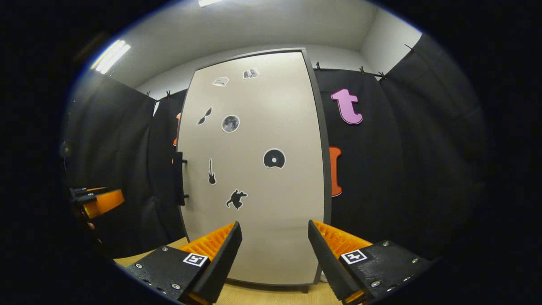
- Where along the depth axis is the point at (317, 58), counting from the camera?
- Roughly 44.8in.
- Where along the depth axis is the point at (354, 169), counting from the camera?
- Roughly 26.3in.
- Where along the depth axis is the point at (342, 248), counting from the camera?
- Roughly 3.1in.
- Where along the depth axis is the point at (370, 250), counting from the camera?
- Roughly 2.3in.
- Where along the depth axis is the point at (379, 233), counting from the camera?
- Roughly 23.3in.
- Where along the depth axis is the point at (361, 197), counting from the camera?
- Roughly 25.2in.
